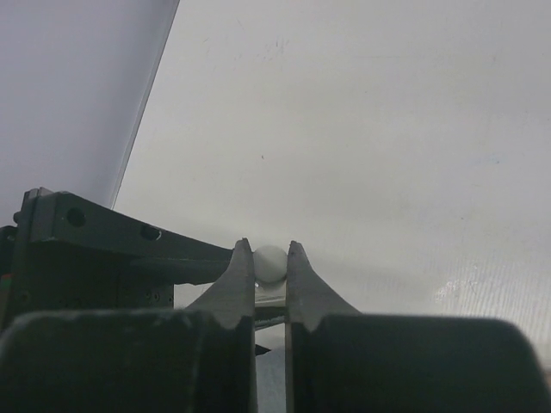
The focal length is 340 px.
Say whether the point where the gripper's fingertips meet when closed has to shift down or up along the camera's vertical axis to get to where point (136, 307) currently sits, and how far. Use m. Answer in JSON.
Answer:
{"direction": "down", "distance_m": 0.032}

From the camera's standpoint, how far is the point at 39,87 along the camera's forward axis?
1.826 ft

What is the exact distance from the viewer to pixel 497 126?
0.408 meters

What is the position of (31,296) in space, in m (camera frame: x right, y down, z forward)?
(-0.090, 0.031, 0.122)

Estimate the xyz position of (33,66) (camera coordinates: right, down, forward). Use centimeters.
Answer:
(-39.8, -23.6, 54.3)

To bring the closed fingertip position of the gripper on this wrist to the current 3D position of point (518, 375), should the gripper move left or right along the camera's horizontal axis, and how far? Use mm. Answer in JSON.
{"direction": "right", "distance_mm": 24}

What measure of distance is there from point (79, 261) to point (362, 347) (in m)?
0.145

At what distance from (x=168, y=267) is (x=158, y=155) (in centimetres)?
50.6

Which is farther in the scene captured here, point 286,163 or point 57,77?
point 57,77

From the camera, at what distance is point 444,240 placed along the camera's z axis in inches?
15.91

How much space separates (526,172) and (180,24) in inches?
26.14

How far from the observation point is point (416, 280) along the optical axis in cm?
40.7

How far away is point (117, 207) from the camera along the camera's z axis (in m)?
0.644

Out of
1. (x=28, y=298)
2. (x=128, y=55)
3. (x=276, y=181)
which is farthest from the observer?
(x=128, y=55)

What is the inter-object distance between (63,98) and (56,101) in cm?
1.4

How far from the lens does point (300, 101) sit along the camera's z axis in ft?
1.734

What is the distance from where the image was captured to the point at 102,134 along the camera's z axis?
67.5 centimetres

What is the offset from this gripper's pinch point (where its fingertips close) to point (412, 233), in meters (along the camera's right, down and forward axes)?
(0.172, 0.011, 0.271)

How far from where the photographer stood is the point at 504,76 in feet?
1.367

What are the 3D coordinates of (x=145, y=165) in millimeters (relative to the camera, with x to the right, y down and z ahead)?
(-250, -86, 636)

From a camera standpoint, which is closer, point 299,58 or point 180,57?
point 299,58

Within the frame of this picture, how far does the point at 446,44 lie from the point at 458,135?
136mm

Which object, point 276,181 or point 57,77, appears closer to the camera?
point 276,181

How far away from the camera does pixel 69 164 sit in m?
0.625

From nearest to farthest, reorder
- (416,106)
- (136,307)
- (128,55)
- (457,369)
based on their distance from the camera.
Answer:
1. (457,369)
2. (136,307)
3. (416,106)
4. (128,55)

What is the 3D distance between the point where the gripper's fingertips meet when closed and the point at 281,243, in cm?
34.0

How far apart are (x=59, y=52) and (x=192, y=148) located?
0.915 feet
